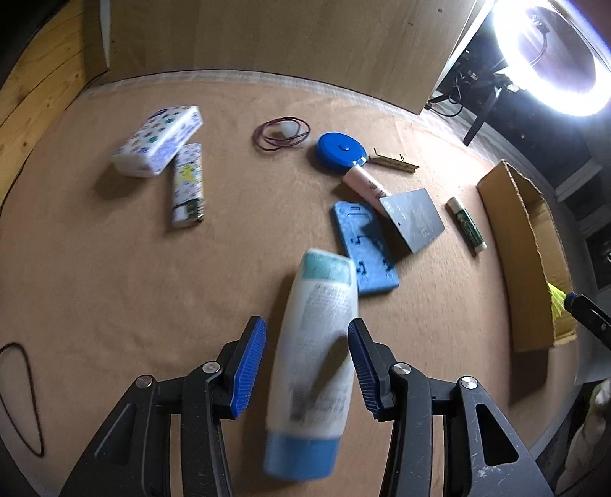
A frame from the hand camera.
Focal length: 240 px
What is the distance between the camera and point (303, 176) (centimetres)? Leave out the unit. 19.5
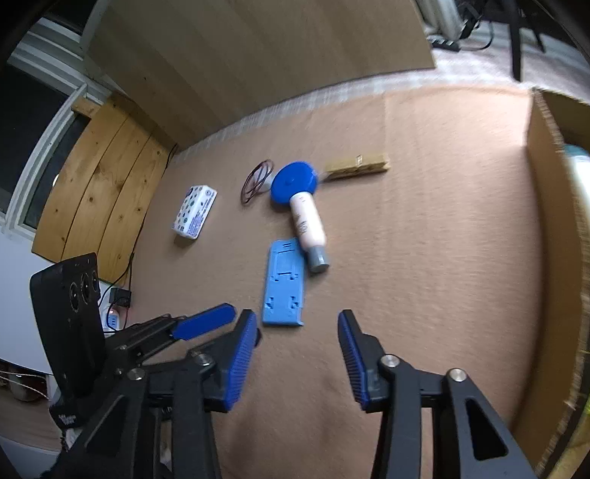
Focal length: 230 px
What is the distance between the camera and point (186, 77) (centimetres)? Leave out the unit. 31.5
